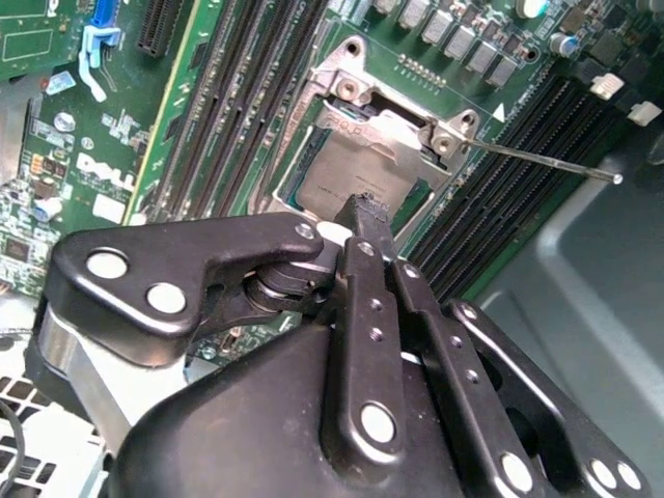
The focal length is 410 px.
Depth reading at the spot at (204,33), in cm? Reply in plain English.

14.2 centimetres.

i need the depth for the spot at (213,450)
Report lengths in cm. Reply in plain English.

I'd estimate 5.5 centimetres.

So which is further, the spot at (200,196) or the spot at (250,451)? Reply in plain English.

The more distant is the spot at (200,196).

Let me know the depth of the spot at (55,451). Report lengths in cm. Reply in plain English.

22.6 centimetres or so.

quick q: the spot at (274,254) under 7 centimetres from the cam?

no

Where along the depth axis is the spot at (184,135), counting from the camera, in cm? Reply in plain English.

17.0 centimetres, roughly.

